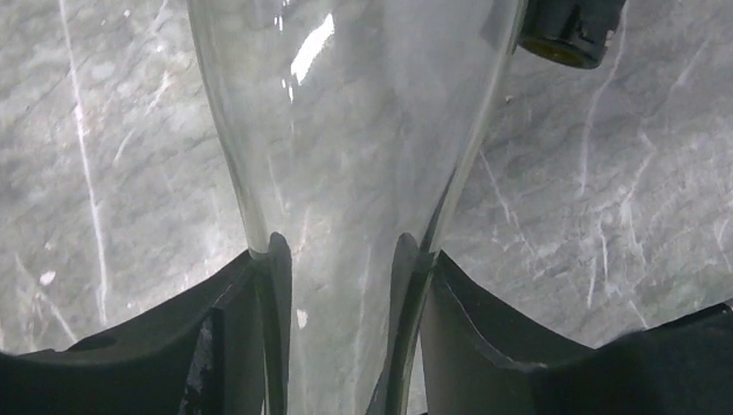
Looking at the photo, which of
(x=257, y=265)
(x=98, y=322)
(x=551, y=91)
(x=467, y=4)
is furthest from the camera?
(x=98, y=322)

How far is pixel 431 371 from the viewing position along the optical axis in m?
0.114

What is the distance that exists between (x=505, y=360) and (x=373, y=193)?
0.141 metres

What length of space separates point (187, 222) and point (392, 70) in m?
0.112

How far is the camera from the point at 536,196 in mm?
227

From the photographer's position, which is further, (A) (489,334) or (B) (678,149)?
(B) (678,149)

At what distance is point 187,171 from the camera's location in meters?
0.220

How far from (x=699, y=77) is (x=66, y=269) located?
0.293 metres

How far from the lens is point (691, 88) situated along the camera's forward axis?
0.215 meters

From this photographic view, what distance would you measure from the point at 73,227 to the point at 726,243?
299mm

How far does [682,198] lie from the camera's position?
22.9 cm

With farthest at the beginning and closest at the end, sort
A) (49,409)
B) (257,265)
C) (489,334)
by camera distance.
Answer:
(257,265)
(489,334)
(49,409)

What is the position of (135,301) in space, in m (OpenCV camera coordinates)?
(-0.107, 0.043, 0.235)

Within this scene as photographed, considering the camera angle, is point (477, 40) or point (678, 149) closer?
point (477, 40)

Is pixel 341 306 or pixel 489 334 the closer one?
pixel 489 334

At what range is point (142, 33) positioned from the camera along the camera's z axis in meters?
0.203

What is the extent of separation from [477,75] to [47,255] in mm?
205

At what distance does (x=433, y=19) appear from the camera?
19.3 centimetres

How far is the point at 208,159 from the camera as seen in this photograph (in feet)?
0.716

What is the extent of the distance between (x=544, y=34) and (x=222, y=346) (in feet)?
0.404

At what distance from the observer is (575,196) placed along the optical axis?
0.746 feet

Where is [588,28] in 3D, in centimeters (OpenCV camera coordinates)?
(6.4, -5.2, 14.4)

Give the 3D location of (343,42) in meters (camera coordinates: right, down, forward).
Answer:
(-0.009, -0.064, 0.193)
